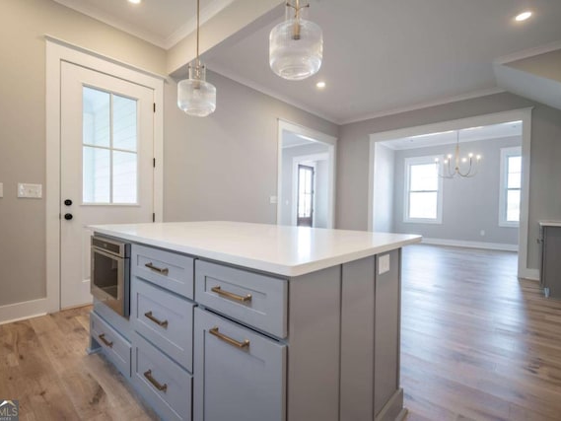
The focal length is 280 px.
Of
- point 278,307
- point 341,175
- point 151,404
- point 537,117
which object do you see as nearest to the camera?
point 278,307

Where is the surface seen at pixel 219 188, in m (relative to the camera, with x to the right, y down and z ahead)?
(-0.83, -0.29, 3.78)

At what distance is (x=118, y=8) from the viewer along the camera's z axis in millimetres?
2595

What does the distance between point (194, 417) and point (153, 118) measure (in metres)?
2.91

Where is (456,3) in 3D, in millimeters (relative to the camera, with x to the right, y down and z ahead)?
(1530, -1801, 2500)

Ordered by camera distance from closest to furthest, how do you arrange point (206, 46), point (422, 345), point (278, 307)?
point (278, 307)
point (422, 345)
point (206, 46)

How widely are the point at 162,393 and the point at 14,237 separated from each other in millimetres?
2055

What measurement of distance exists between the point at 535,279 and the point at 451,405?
11.8 ft

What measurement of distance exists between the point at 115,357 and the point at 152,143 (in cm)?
224

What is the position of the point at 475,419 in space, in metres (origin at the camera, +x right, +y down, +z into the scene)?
(0.93, 1.00, 1.38)

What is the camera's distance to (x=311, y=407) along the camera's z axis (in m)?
0.89

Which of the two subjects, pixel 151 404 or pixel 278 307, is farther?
pixel 151 404

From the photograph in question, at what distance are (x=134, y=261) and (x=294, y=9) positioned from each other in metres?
1.57

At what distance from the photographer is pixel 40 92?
2.36 meters

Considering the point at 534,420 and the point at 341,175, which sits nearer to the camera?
the point at 534,420

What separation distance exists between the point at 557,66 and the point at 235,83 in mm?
3770

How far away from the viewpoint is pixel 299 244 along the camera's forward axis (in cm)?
115

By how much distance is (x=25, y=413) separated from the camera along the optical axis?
4.23ft

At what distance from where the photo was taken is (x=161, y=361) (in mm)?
1235

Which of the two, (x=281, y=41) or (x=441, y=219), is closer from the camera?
(x=281, y=41)

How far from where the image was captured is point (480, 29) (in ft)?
9.43

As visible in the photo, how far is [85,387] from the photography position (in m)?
1.50

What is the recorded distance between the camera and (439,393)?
1565mm
